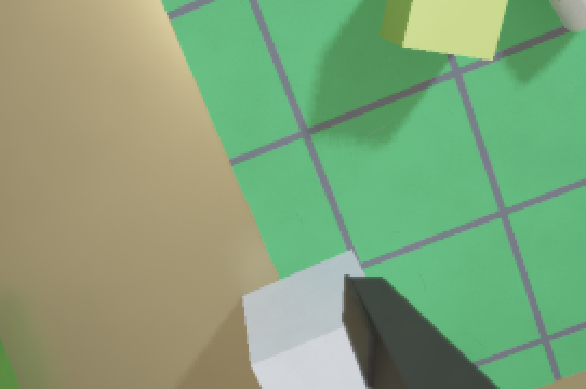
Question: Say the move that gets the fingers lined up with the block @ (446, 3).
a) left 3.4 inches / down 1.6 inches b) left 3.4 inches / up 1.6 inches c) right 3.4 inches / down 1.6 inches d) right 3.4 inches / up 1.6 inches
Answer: d) right 3.4 inches / up 1.6 inches

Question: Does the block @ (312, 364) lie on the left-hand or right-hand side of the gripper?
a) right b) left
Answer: a) right

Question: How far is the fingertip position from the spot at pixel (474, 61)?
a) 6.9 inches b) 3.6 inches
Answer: a) 6.9 inches

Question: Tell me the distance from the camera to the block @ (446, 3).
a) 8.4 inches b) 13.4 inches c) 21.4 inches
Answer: a) 8.4 inches

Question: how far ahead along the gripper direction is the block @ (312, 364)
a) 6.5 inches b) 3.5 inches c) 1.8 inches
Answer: b) 3.5 inches

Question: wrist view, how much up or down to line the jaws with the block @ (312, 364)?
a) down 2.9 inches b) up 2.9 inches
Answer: a) down 2.9 inches

